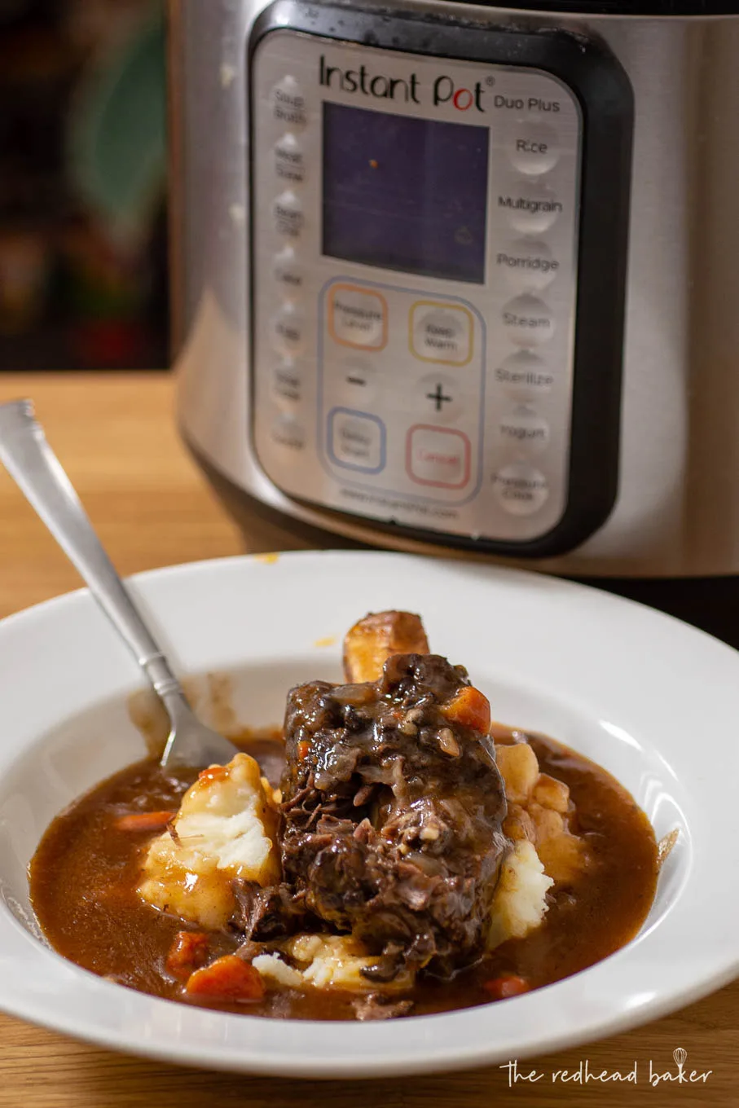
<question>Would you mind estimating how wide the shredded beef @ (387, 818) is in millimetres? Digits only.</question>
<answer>67</answer>
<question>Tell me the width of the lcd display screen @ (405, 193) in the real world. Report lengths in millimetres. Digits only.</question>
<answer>61</answer>
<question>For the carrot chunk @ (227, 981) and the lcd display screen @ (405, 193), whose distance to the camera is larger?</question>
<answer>lcd display screen</answer>
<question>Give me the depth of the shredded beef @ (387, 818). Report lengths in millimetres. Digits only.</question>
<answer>647</answer>
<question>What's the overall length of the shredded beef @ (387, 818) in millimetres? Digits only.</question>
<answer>94</answer>
